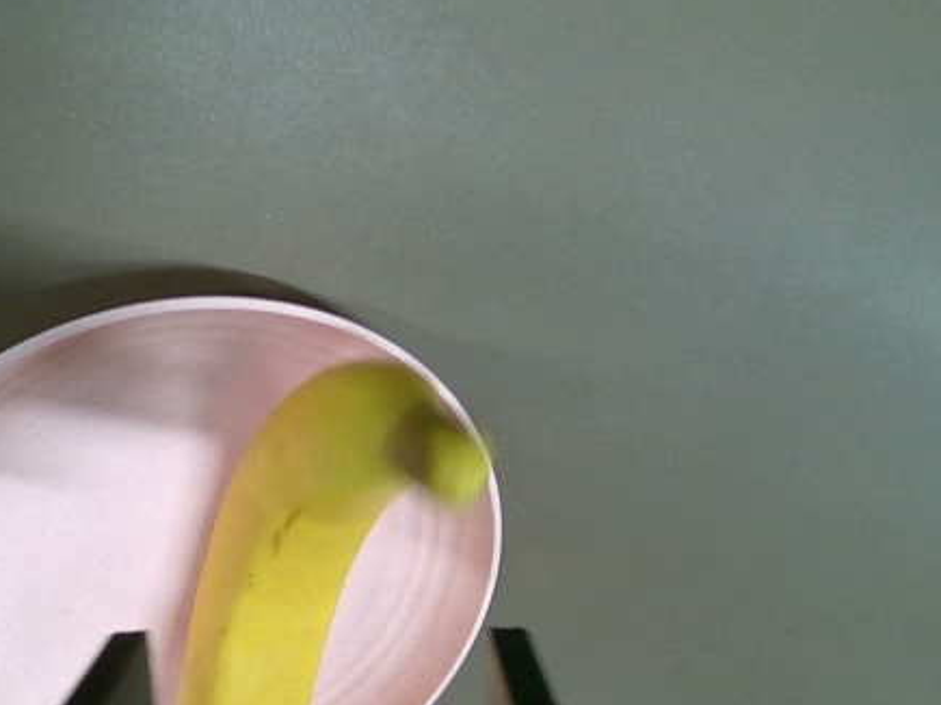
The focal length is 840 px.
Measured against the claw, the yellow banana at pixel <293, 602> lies left.
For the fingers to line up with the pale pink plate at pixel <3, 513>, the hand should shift 8.9 centimetres left.
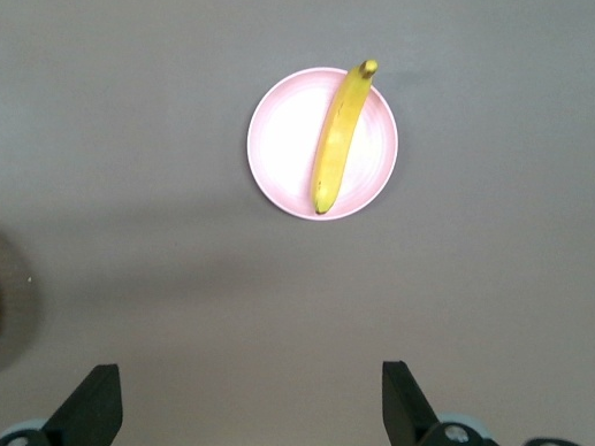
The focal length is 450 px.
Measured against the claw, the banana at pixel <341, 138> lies right.
